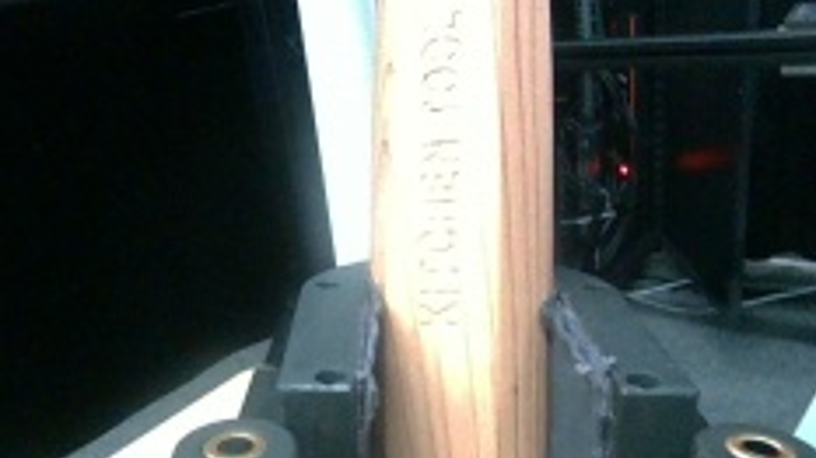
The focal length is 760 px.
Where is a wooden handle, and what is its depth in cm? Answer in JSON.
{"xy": [460, 229], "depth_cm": 9.1}
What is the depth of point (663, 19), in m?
1.881
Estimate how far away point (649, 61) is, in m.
1.015
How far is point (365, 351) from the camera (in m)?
0.081
